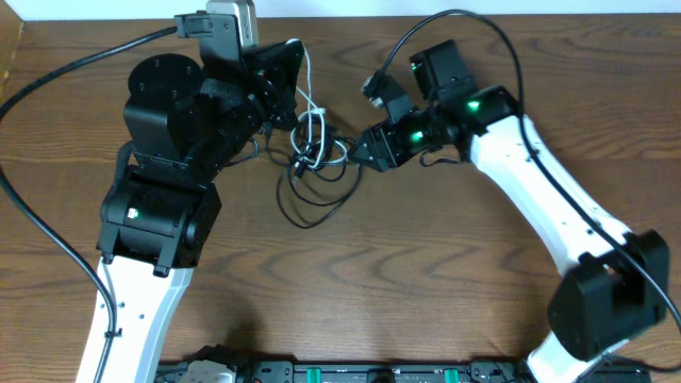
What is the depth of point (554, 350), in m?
0.586
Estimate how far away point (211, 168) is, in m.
0.446
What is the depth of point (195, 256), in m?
0.434
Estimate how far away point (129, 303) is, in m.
0.388
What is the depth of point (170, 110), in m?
0.363
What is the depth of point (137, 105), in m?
0.364
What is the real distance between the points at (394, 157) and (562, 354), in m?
0.321
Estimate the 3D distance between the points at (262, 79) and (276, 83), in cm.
1.4
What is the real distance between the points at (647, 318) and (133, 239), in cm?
47.2
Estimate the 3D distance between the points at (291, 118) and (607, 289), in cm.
33.0
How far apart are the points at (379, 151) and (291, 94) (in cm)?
20.5
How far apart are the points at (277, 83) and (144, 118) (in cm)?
13.8
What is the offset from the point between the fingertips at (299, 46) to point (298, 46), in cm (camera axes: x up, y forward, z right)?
-0.4, -1.2, 0.0
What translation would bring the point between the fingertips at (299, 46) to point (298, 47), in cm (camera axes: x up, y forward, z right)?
-0.5, -1.2, 0.0
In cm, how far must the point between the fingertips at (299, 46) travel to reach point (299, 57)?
1.7
